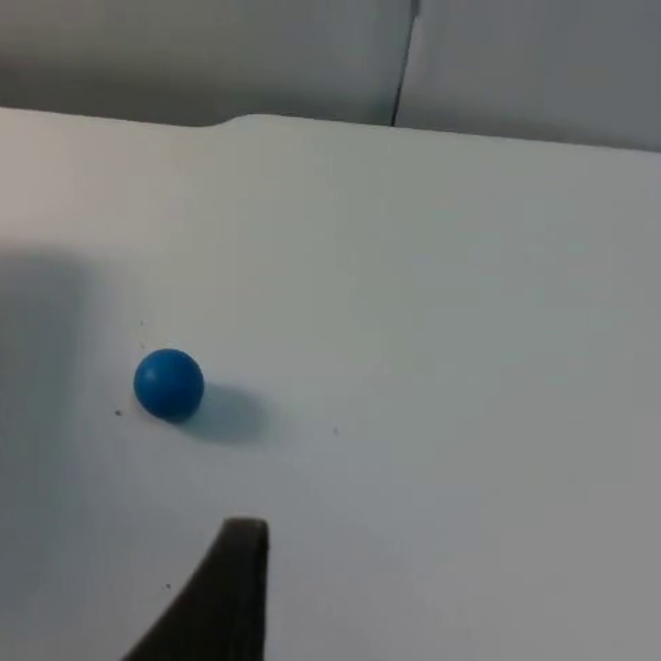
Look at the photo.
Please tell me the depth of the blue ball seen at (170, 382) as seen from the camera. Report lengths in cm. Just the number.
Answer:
51
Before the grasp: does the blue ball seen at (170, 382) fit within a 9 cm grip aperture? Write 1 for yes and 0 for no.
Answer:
1
